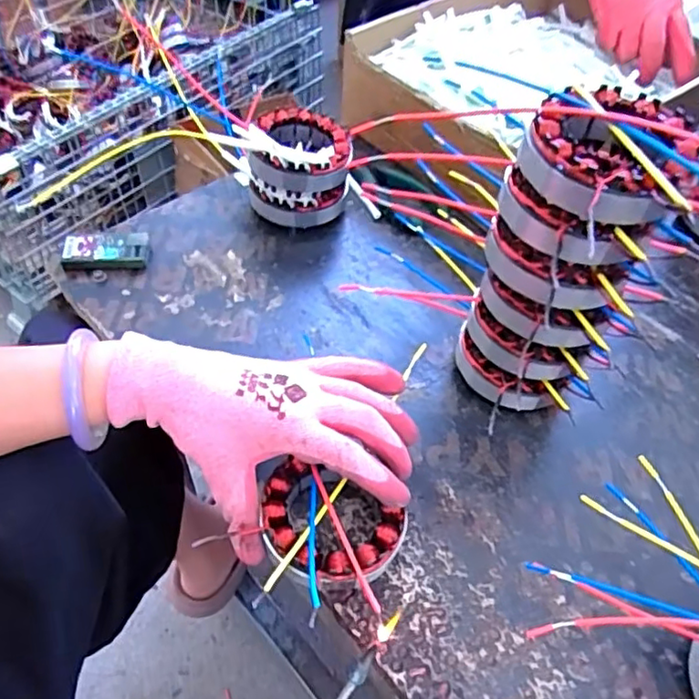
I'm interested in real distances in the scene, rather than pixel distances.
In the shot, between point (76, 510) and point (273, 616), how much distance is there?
0.419 metres

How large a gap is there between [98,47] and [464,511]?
57.44 inches

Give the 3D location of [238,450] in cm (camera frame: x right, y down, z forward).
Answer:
(-6.3, 5.7, 34.3)

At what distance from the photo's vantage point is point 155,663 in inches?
32.24

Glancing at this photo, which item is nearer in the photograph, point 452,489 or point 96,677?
point 452,489

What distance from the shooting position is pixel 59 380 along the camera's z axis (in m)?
0.334

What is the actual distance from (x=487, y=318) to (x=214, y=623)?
2.179 ft

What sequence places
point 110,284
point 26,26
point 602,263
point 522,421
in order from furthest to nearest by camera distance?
point 26,26 → point 110,284 → point 522,421 → point 602,263

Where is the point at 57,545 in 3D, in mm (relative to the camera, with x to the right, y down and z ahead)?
(-188, 126, 384)

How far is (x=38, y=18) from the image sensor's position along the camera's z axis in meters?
1.468

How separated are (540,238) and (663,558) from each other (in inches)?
8.68

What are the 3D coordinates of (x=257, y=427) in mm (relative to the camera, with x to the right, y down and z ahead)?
(-51, 44, 339)

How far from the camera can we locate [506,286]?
389mm

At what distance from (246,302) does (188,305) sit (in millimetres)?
46

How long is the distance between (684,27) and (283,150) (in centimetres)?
41.2

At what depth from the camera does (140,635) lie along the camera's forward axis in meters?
0.834

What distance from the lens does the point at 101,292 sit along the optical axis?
0.502 meters

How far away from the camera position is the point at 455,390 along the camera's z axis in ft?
1.515

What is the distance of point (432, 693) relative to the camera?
326 millimetres

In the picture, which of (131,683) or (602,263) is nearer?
(602,263)

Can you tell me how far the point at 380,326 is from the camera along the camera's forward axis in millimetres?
501

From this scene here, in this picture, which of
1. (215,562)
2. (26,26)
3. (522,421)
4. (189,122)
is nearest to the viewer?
(522,421)

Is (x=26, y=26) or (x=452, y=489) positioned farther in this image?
(x=26, y=26)
